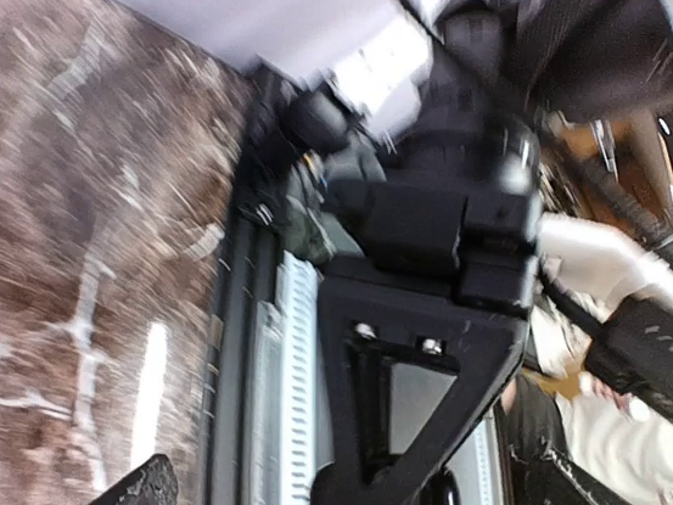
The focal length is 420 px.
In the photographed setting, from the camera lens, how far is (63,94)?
1.124ft

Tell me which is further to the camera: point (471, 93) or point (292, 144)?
point (292, 144)

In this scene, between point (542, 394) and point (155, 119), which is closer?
point (155, 119)

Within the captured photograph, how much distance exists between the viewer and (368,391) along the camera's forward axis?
0.410 ft

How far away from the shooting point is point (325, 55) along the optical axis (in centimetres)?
62.0

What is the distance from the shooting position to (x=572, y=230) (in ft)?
0.38

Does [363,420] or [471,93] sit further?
[471,93]

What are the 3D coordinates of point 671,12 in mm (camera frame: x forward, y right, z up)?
(80, 97, 71)

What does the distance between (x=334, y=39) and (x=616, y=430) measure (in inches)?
39.58

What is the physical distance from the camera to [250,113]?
1.783ft

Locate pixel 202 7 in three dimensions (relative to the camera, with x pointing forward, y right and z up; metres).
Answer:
(0.526, -0.200, 0.362)

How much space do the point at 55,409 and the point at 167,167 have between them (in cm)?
26.3

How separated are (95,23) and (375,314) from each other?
516 mm

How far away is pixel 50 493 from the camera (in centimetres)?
20.9

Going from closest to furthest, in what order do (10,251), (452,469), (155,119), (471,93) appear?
1. (471,93)
2. (10,251)
3. (155,119)
4. (452,469)

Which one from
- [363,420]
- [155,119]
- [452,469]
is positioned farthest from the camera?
[452,469]

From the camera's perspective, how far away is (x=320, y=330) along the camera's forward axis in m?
0.13

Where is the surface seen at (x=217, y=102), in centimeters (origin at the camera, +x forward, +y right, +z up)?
(50.3, -15.4, 19.3)

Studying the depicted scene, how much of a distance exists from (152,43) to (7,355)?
416mm

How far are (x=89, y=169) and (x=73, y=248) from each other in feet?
0.28

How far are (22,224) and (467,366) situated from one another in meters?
0.34

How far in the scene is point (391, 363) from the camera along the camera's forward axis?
0.13 m

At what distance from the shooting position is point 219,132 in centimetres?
48.5
